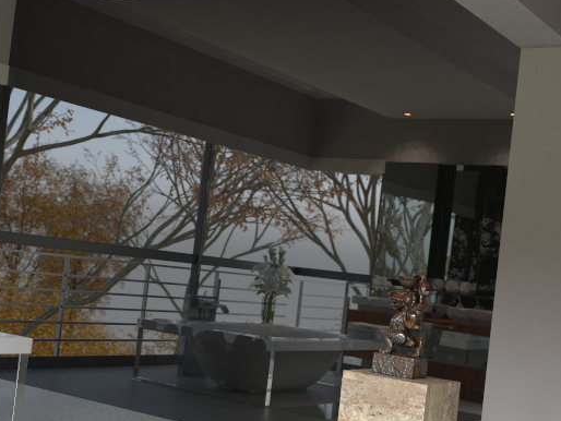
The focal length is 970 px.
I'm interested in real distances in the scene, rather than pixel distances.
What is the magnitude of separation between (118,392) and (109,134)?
5.76 feet

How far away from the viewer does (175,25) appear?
6.43m

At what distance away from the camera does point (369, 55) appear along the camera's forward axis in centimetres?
560

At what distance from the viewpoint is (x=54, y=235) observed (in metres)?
6.84

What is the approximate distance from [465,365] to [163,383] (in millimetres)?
2051

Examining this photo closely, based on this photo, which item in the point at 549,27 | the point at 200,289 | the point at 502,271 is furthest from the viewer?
the point at 200,289

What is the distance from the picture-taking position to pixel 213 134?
20.2 feet

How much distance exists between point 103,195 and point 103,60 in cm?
96

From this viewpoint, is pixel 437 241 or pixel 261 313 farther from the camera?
pixel 261 313

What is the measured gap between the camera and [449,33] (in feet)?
17.5

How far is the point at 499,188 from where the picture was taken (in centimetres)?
508

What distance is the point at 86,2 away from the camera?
692 centimetres

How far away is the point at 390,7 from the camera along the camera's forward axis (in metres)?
5.56

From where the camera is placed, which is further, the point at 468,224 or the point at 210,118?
the point at 210,118

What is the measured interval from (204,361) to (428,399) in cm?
289

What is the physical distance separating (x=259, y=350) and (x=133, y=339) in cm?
100

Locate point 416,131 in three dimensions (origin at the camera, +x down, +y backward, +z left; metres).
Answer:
(-0.43, -5.38, -0.75)

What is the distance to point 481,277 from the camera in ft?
16.7

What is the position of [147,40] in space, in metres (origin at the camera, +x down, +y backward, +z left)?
(-1.15, -6.56, 0.90)

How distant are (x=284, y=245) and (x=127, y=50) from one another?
191 cm

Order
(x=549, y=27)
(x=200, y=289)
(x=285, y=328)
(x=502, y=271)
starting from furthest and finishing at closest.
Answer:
(x=200, y=289) → (x=285, y=328) → (x=502, y=271) → (x=549, y=27)

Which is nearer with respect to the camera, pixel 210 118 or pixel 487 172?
pixel 487 172

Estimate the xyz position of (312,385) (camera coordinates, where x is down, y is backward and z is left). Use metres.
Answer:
(1.01, -5.55, -0.18)
